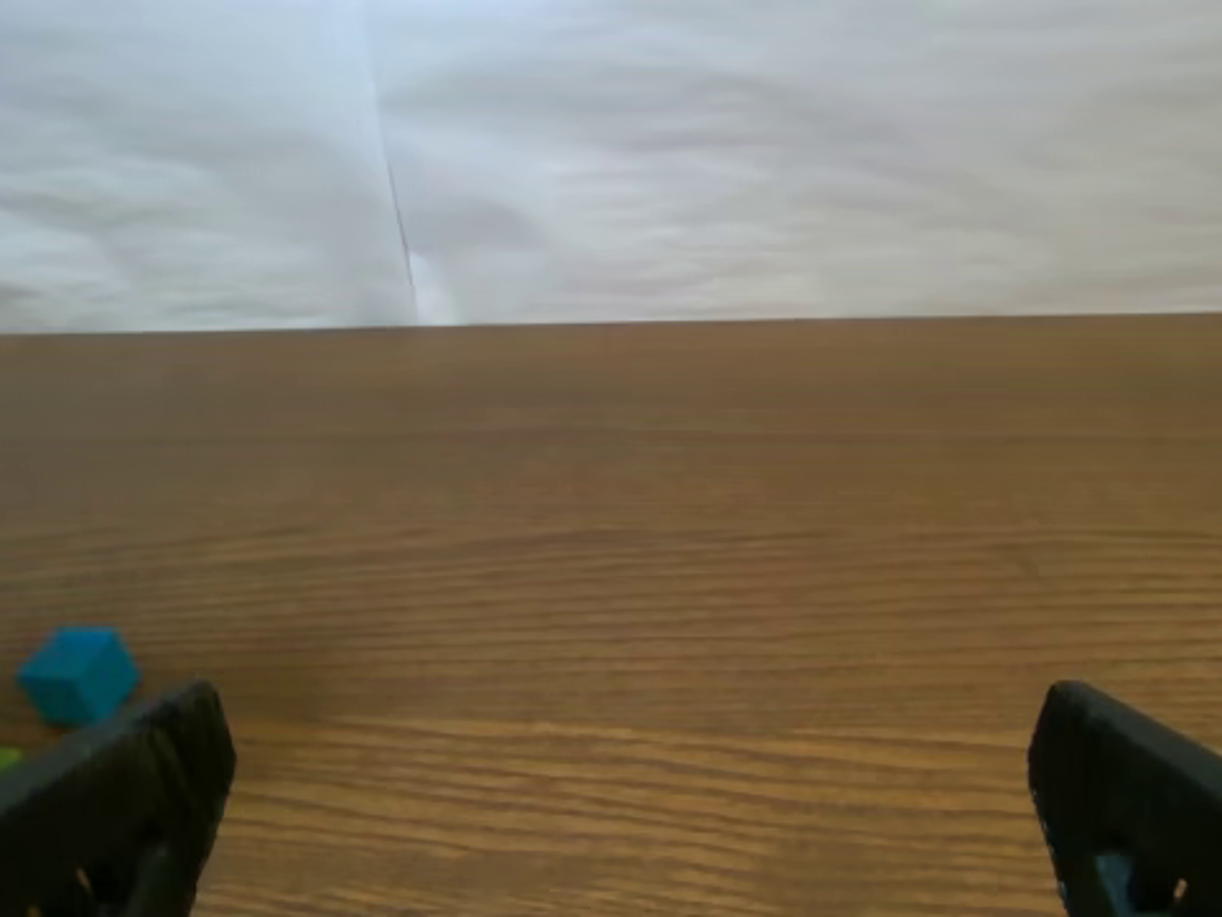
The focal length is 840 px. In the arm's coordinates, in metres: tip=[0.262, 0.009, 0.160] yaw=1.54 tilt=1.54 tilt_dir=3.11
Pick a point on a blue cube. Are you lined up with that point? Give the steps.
Blue cube: at (77, 676)
Spot straight below the gripper: below the image
Offset right in the image ≈ -0.224 m
Offset up in the image ≈ 0.160 m
Image right, in the arm's axes = (cos(yaw), sin(yaw)) = (cos(1.54), sin(1.54)) = (0.031, 1.000)
Image up, in the arm's axes = (-sin(yaw), cos(yaw)) = (-1.000, 0.031)
Move = offset right * image right + offset up * image up = -0.224 * (0.031, 1.000) + 0.160 * (-1.000, 0.031) = (-0.167, -0.219) m
New position = tip + move = (0.262, 0.009) + (-0.167, -0.219) = (0.095, -0.210) m
Length of the move = sqrt((-0.167)^2 + (-0.219)^2) = 0.275 m
Lined up (within 0.02 m)? 0.275 >= 0.02, so no
